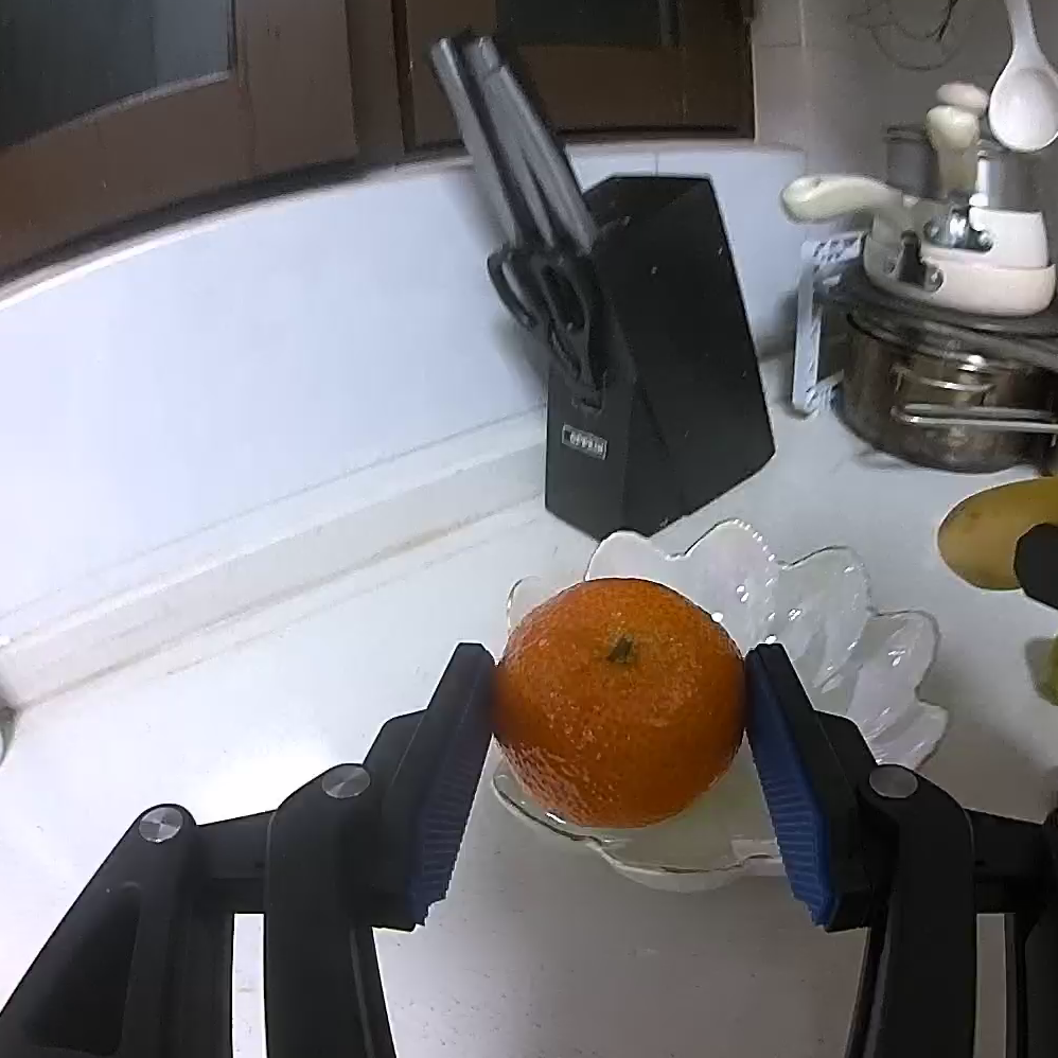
**Question:** How far back from the lens is the black knife block at (675, 430) in inches? Leave out the unit.
**Answer:** 16.5

**Question:** For a two-finger grasp, how wide is the large orange at (616, 680) in inches? Leave out the unit.
**Answer:** 1.7

